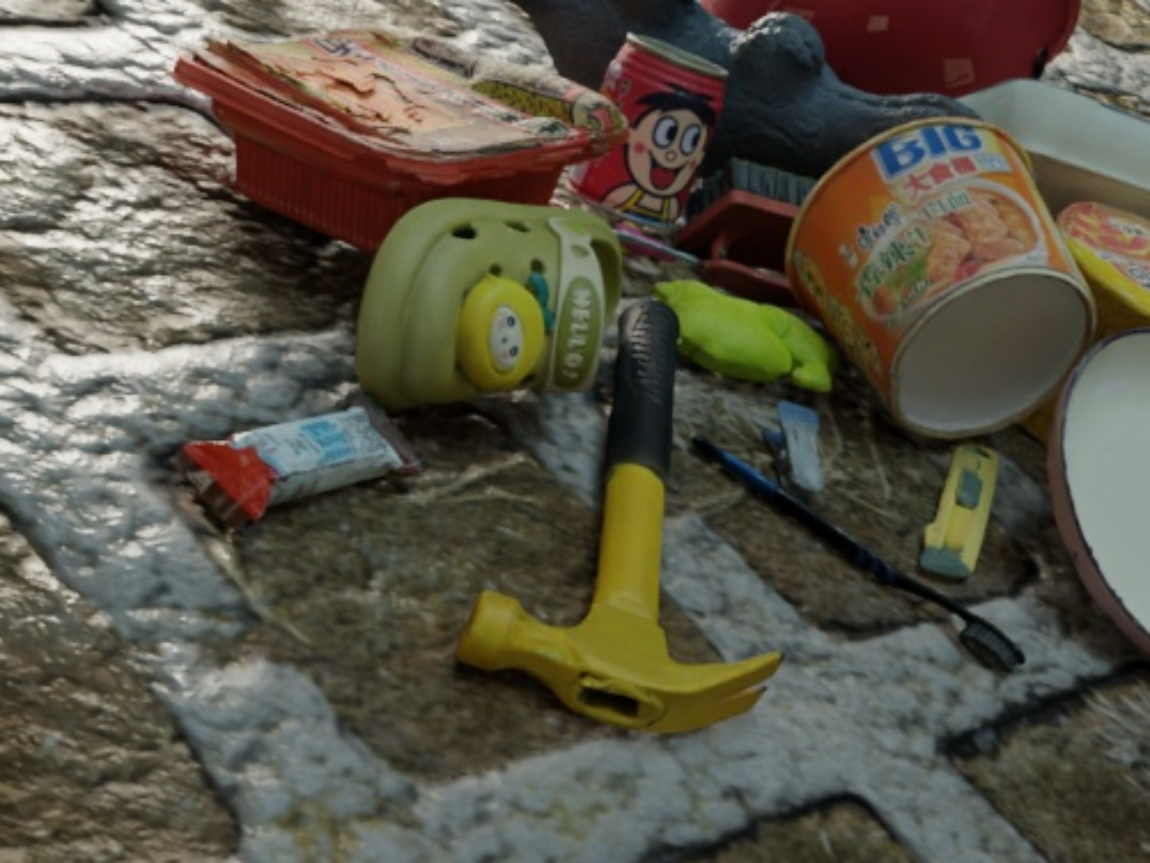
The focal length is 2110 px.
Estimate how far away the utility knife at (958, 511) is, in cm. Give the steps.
Edge pixels: (979, 443), (941, 577)
True span across the view ≈ 7.2 cm
Span in the image = √((979 - 941)² + (577 - 443)²) = 139 px
Depth = focal length · true span / span in the image = 2110 · 7.2 / 139 = 109.3 cm
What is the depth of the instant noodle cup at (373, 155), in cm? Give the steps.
Edge pixels: (218, 124), (622, 124)
True span across the view ≈ 19.6 cm
Span in the image = 622 - 218 = 404 px
Depth = focal length · true span / span in the image = 2110 · 19.6 / 404 = 102.4 cm
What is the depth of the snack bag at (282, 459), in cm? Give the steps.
Edge pixels: (195, 498), (397, 433)
True span across the view ≈ 8.5 cm
Span in the image = √((397 - 195)² + (498 - 433)²) = 212 px
Depth = focal length · true span / span in the image = 2110 · 8.5 / 212 = 84.6 cm
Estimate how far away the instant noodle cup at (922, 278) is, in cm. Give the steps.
Edge pixels: (853, 148), (1047, 403)
True span across the view ≈ 17.1 cm
Span in the image = √((1047 - 853)² + (403 - 148)²) = 320 px
Depth = focal length · true span / span in the image = 2110 · 17.1 / 320 = 112.8 cm
